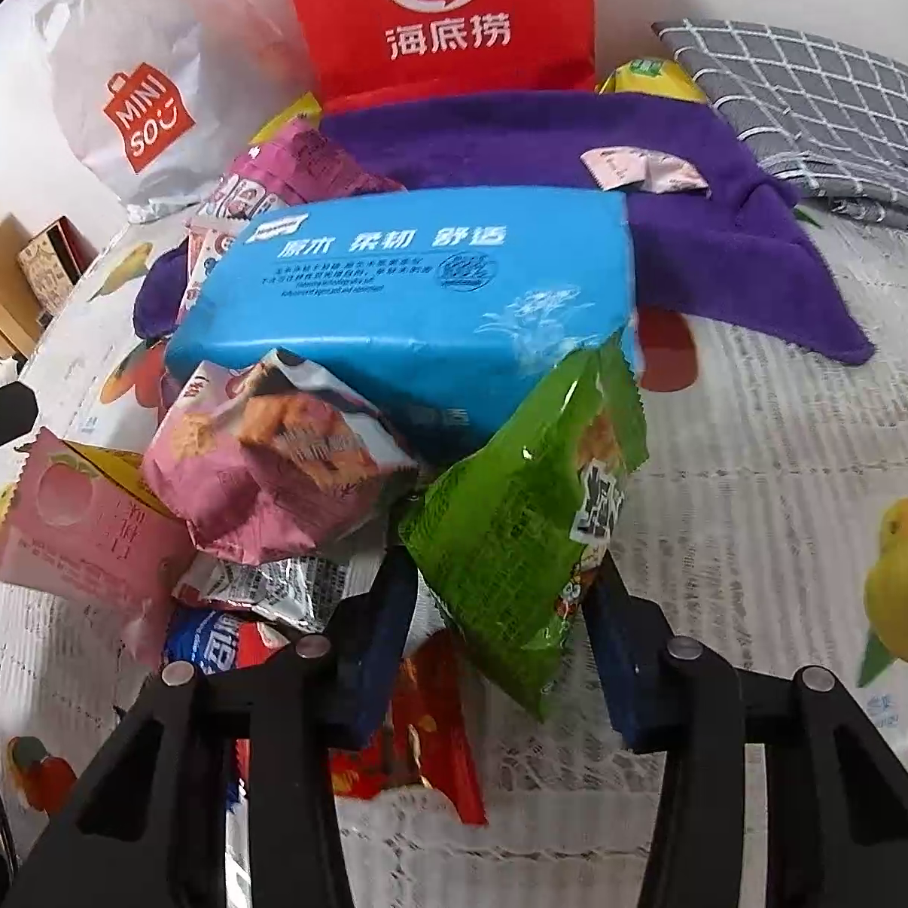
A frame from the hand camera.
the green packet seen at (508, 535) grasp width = 1.4 in.
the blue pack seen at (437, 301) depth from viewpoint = 4.6 in.
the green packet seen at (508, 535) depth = 3.4 in.
